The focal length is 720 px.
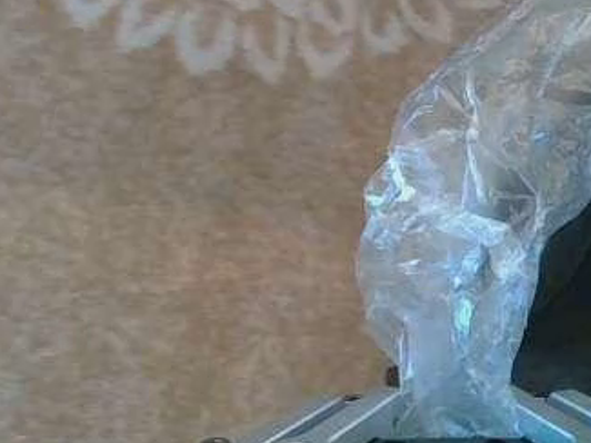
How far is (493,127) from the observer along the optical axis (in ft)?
0.559

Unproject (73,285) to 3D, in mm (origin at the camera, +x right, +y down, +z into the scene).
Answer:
(-130, 38, 446)

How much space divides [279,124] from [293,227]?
7.6cm

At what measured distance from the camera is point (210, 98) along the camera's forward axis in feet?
1.640

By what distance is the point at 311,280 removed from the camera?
46.0 cm

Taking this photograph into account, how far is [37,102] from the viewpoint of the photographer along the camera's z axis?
19.19 inches

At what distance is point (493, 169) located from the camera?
0.547 ft

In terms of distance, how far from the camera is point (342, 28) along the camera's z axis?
532 millimetres

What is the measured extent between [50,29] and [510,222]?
42.6 centimetres

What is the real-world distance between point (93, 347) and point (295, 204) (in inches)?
5.92

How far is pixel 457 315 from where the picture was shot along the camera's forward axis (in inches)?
6.34

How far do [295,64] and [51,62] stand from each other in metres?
0.162

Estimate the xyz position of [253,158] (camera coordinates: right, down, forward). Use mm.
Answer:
(-27, -42, 487)

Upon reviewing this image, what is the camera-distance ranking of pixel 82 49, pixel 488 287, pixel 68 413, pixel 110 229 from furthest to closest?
pixel 82 49, pixel 110 229, pixel 68 413, pixel 488 287

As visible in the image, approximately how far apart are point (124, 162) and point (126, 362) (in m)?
0.129

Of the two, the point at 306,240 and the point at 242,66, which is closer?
the point at 306,240

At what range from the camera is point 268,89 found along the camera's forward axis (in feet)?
1.662

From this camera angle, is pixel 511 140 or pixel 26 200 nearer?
pixel 511 140

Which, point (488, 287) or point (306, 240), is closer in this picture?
point (488, 287)

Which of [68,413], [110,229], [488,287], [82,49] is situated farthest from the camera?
[82,49]

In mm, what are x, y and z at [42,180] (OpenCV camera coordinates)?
(-155, -26, 468)

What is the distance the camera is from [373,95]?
514 mm

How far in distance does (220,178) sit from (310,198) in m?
0.059
